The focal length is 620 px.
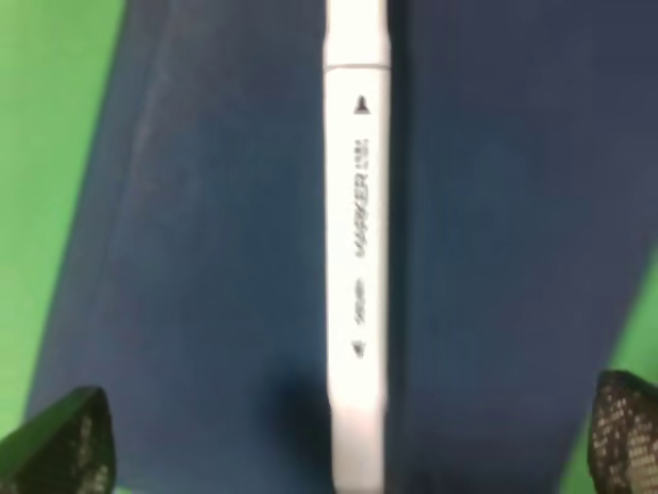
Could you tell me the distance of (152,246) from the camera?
182mm

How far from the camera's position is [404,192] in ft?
0.59

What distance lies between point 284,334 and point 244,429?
3.2cm

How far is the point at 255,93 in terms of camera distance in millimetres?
176

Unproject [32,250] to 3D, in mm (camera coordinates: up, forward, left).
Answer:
(-1, 198, 93)

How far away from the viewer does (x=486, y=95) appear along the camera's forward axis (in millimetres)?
176

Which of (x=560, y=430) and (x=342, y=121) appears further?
(x=560, y=430)

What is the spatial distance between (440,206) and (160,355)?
0.305 feet

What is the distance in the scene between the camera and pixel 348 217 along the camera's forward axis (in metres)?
0.16

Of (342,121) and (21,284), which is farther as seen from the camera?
(21,284)

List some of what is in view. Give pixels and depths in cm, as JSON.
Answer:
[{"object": "notebook", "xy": [505, 225], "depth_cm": 18.1}, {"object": "pen", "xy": [358, 238], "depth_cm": 16.2}]

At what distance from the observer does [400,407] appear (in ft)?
0.62

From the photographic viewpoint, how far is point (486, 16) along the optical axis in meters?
0.17

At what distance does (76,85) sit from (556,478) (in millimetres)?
187

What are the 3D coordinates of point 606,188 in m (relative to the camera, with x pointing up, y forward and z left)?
(0.017, 0.180, -0.078)

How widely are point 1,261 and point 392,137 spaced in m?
0.13

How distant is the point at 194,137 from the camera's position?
0.18 metres
